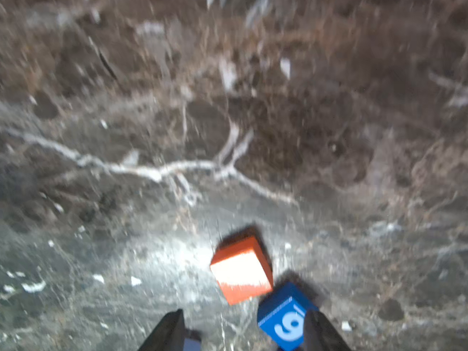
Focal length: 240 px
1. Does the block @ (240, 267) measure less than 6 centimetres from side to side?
Yes
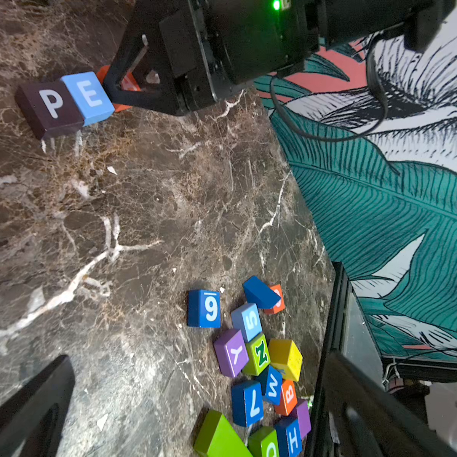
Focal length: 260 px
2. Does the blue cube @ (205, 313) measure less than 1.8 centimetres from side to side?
No
